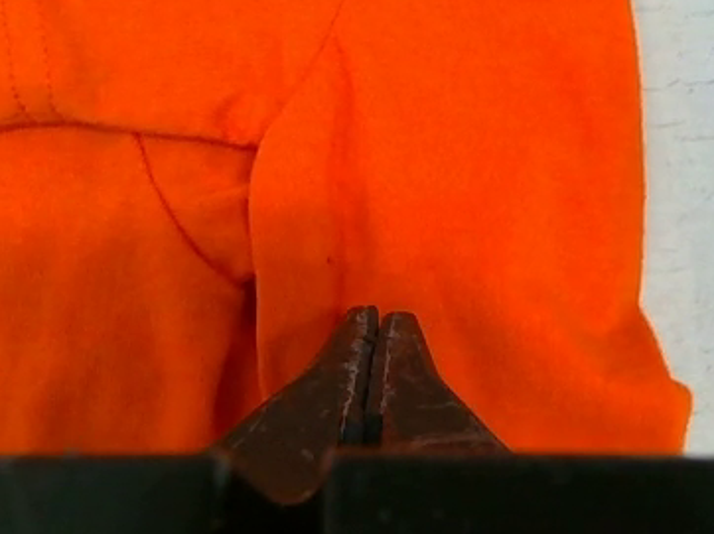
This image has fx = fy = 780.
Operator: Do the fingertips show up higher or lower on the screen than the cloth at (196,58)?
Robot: Lower
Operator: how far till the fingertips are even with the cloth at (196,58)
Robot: 0.051 m
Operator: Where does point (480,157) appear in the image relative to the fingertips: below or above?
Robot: Above
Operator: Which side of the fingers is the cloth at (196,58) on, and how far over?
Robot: Left: 0.040 m
